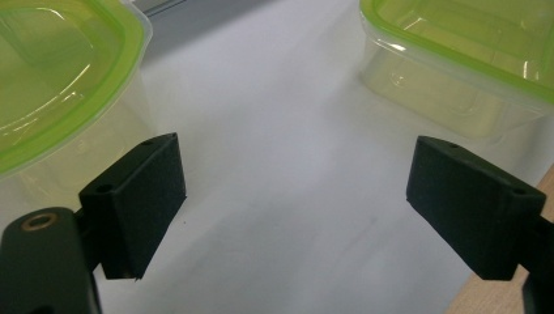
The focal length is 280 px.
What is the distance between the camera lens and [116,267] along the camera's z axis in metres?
0.069

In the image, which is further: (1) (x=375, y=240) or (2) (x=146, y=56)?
(2) (x=146, y=56)

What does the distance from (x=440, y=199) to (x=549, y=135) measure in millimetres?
139

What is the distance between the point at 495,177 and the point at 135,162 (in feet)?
0.301

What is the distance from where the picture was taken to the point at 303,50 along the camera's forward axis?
0.634 feet

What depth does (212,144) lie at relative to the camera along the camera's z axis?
0.155m

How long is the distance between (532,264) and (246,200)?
0.345 feet

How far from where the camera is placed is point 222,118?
16.4 cm

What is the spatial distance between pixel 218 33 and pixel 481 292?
0.687 ft

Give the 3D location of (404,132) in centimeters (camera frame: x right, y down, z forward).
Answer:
(7.3, -1.4, 16.3)

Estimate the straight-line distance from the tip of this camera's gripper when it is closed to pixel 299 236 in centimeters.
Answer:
4.0

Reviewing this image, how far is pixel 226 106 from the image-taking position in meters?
0.168

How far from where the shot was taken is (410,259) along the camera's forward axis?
0.421 feet

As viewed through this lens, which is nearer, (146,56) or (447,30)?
(146,56)

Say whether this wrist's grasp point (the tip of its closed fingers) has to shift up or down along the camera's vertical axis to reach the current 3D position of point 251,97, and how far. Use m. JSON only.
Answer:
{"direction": "up", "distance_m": 0.038}

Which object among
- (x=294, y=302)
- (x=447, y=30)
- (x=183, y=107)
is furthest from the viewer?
(x=447, y=30)

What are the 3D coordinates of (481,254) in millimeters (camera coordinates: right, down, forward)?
(52, 25, 71)

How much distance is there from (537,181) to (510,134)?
0.030 m

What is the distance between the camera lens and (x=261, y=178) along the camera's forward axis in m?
0.146

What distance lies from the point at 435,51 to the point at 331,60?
0.249ft

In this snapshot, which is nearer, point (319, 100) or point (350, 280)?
point (350, 280)

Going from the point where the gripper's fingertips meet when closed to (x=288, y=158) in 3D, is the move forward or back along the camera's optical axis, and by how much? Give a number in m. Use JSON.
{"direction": "forward", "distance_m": 0.040}

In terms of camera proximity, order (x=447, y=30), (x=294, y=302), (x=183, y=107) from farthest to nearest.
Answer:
(x=447, y=30) > (x=183, y=107) > (x=294, y=302)

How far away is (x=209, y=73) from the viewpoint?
0.180 m

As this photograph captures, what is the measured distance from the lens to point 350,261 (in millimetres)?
127

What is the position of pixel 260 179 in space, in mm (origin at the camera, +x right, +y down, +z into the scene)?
(-8, 12, 145)

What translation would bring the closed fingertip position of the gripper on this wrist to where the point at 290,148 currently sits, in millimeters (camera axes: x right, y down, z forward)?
(-2, -7, 44)
